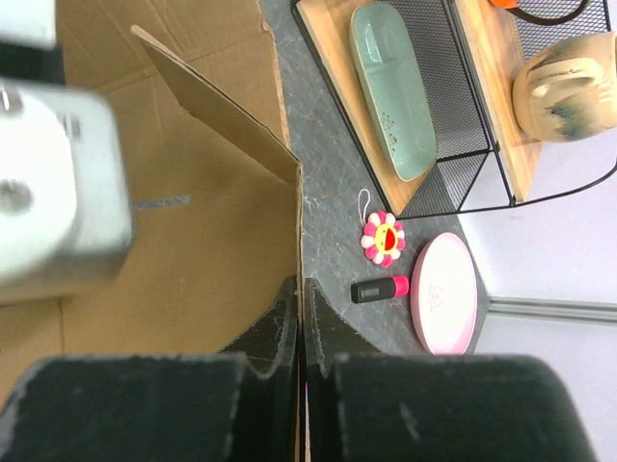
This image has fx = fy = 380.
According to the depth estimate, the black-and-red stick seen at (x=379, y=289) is 467 mm from the camera.
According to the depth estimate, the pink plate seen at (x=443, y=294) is 607 mm from the camera.
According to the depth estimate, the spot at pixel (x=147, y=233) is 189 mm from the camera.
